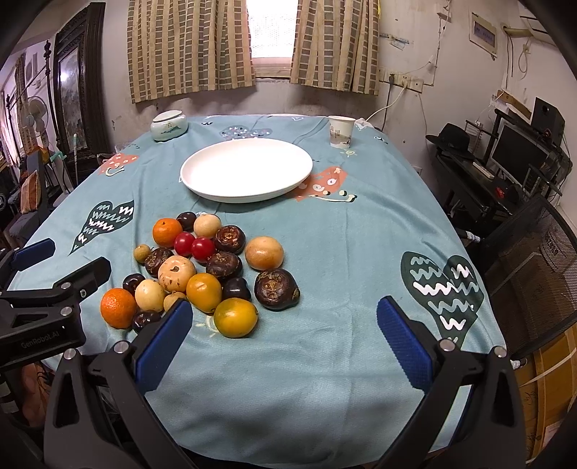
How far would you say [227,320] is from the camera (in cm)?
18.5

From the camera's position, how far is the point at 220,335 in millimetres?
195

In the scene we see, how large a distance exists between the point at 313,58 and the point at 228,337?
1209 mm

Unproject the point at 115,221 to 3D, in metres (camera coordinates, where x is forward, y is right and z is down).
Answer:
(0.322, -0.315, -0.027)

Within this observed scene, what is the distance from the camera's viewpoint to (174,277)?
216 mm

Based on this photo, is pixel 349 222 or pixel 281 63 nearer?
pixel 349 222

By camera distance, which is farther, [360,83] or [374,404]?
[360,83]

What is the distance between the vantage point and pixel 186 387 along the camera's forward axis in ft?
0.481

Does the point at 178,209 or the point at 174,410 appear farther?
the point at 178,209

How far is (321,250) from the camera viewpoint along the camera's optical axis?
284 millimetres

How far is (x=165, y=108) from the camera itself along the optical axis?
3.745ft

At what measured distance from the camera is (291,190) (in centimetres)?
38.4

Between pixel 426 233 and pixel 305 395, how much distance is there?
278 millimetres

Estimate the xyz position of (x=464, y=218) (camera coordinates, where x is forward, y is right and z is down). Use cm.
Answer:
(98.9, 105.4, -10.4)

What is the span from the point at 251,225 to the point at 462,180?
104.3 cm

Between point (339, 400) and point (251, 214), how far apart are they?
0.273 meters

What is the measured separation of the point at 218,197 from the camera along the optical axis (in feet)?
1.074

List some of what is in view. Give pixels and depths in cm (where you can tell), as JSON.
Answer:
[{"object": "monitor", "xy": [519, 152]}, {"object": "mesh chair", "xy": [534, 260]}, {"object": "large empty white plate", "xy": [246, 170], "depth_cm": 43.3}]
